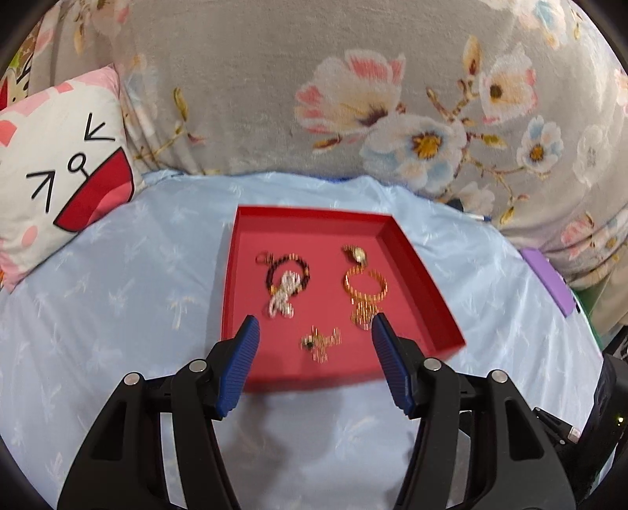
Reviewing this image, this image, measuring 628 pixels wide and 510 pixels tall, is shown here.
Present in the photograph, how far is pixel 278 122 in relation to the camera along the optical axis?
0.386 m

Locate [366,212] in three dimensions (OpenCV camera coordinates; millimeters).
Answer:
(81, -66, 365)

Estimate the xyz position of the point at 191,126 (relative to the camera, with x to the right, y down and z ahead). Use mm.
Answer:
(-235, -244, 371)

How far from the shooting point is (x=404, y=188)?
18.65 inches

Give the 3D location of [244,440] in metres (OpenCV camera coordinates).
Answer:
(-0.059, 0.157, 0.153)

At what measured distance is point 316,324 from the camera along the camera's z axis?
0.261 m

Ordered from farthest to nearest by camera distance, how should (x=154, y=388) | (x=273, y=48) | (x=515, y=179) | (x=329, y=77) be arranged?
(x=515, y=179) > (x=329, y=77) > (x=273, y=48) > (x=154, y=388)

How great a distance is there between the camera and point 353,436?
0.171 m

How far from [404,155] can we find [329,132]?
157 mm

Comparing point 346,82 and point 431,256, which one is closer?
point 346,82

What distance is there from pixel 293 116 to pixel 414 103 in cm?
21.9

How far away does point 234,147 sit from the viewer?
0.419m

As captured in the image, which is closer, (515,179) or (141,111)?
(141,111)

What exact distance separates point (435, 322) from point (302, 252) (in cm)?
20.4

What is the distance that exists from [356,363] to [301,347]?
6.1cm

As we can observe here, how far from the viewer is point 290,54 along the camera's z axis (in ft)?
0.929

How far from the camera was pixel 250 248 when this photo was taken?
33.0 centimetres

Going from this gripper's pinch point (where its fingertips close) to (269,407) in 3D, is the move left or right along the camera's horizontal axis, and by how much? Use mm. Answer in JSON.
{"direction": "left", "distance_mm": 39}

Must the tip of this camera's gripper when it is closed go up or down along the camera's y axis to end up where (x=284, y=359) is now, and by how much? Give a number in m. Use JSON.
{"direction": "down", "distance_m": 0.069}

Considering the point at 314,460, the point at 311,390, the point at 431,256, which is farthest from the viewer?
the point at 431,256

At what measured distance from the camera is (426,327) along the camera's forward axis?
27.6 centimetres

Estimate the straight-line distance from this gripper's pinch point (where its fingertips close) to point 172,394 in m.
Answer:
0.087

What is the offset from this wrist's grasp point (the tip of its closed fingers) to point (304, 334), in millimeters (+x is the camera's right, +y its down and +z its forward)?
(-10, 51, 118)

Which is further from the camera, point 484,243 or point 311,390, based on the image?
point 484,243

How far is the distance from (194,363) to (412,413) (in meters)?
0.076

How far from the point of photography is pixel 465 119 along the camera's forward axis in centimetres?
34.3

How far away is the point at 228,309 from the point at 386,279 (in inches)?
8.61
